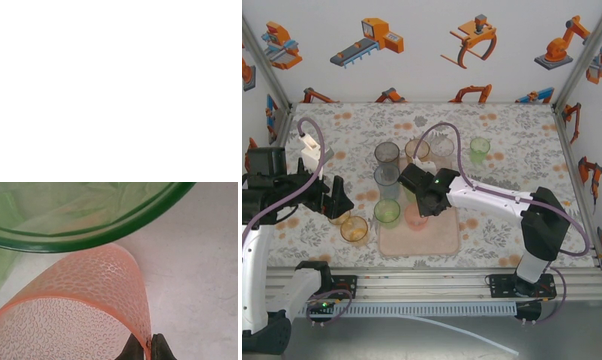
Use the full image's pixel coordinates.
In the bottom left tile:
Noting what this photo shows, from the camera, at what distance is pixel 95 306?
111 millimetres

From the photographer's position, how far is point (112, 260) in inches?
6.48

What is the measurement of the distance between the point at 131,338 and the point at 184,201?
10.6cm

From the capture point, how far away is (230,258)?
0.20m

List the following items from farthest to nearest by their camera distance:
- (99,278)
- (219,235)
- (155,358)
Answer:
(219,235) → (99,278) → (155,358)

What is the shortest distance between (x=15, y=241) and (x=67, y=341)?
0.11 m

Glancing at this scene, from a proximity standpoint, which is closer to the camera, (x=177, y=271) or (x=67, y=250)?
(x=67, y=250)

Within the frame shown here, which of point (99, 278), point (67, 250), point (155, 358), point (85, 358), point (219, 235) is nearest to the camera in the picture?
point (67, 250)

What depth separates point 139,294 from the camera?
157 millimetres

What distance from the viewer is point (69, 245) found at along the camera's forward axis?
63 mm

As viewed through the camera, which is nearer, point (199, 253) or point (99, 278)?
point (99, 278)

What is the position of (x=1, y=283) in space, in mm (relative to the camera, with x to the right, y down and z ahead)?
(-91, 11, 232)

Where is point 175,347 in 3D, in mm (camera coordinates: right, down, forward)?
(47, 65, 232)

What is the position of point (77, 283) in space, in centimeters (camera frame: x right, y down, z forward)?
(-1.8, 0.5, 12.5)

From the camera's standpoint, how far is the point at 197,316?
0.715 feet

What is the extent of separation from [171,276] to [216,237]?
0.04 m

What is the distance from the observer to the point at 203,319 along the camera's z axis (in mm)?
218

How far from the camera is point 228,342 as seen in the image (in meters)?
0.22

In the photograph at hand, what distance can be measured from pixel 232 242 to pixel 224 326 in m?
0.07

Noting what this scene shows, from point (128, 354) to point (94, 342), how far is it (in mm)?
68

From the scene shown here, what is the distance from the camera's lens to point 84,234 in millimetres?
63

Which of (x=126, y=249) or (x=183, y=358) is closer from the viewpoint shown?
(x=126, y=249)

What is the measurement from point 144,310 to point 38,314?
0.06m
